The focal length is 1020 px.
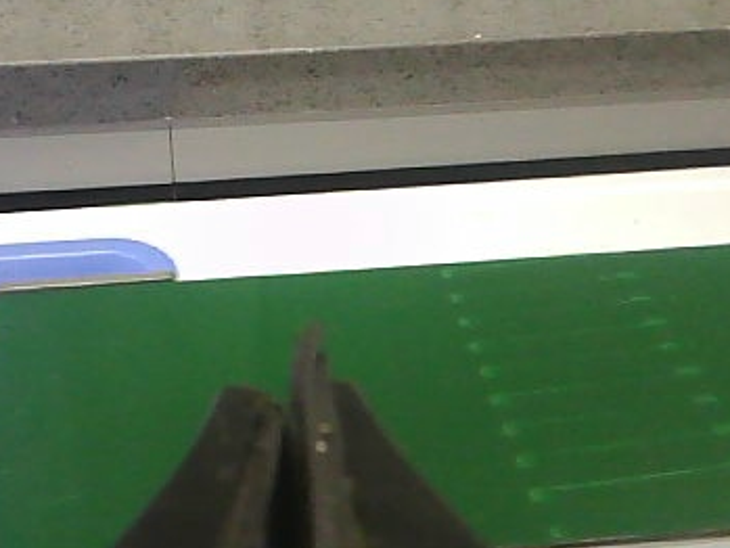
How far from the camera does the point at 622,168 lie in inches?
25.50

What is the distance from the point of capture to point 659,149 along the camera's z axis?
2.124ft

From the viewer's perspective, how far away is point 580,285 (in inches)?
17.16

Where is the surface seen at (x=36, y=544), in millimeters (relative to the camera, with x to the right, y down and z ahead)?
(-102, 84, 317)

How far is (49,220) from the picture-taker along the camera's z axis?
0.582 m

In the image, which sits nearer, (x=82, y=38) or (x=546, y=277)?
(x=546, y=277)

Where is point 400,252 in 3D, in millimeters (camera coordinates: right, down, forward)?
(19, -12, 568)

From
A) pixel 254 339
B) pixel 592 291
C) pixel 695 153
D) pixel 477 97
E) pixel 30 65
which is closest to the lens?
pixel 254 339

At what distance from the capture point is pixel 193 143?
1.939 feet

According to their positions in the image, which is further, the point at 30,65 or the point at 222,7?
the point at 222,7

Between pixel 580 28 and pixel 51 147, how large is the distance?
0.311 meters

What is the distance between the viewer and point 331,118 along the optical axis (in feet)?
1.950

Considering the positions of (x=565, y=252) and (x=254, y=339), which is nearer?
(x=254, y=339)

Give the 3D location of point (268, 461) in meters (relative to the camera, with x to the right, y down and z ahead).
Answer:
(-0.010, 0.018, 0.102)

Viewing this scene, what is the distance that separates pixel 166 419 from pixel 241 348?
0.151 feet

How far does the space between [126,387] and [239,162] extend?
254 millimetres

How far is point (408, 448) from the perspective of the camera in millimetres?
358

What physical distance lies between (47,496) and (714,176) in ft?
1.501

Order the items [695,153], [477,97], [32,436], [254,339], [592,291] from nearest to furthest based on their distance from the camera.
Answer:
1. [32,436]
2. [254,339]
3. [592,291]
4. [477,97]
5. [695,153]

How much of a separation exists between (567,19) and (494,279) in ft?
0.750

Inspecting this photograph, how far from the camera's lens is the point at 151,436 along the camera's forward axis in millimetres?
357

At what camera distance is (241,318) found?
0.411 m

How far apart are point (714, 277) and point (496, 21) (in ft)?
0.742
